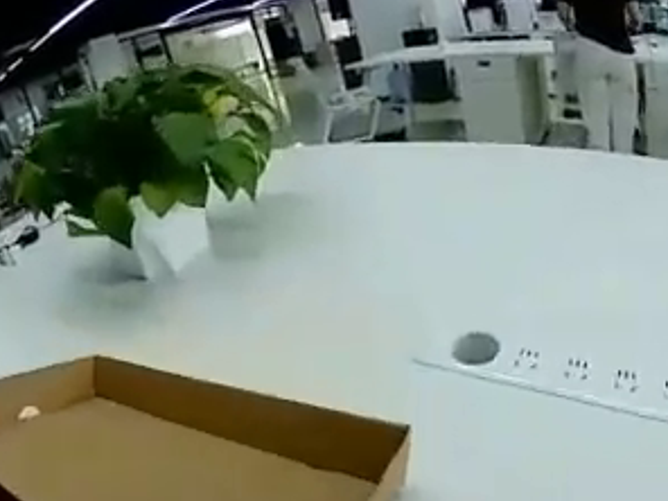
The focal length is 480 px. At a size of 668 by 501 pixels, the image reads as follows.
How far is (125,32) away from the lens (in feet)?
17.688

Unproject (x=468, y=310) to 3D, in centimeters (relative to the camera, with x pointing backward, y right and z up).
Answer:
(-42.2, 12.3, -5.1)

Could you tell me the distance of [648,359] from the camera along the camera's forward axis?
1.034ft

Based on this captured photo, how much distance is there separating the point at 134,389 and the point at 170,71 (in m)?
0.407

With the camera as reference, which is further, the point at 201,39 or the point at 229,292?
the point at 201,39

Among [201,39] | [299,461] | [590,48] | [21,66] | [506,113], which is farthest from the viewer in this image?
[201,39]

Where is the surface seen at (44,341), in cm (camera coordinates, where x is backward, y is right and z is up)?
(-55.7, -39.6, -11.2)

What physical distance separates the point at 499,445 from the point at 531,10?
519.9cm

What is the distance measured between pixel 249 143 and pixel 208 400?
380 mm

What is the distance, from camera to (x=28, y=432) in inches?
11.67

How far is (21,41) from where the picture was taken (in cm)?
461.4

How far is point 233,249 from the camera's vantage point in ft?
2.164

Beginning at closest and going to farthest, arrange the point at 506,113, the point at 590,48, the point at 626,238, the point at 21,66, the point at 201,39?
the point at 626,238, the point at 590,48, the point at 506,113, the point at 21,66, the point at 201,39

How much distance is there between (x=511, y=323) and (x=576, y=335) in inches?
2.36

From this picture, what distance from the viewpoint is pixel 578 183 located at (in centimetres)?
63.6

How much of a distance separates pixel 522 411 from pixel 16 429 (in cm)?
39.0

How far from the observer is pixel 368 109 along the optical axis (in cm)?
282.1

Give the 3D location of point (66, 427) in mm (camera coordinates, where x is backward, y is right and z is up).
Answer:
(-313, -211, -133)

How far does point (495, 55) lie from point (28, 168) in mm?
2754

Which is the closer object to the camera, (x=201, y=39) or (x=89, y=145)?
(x=89, y=145)

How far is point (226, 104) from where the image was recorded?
587 millimetres

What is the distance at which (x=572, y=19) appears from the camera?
6.655ft
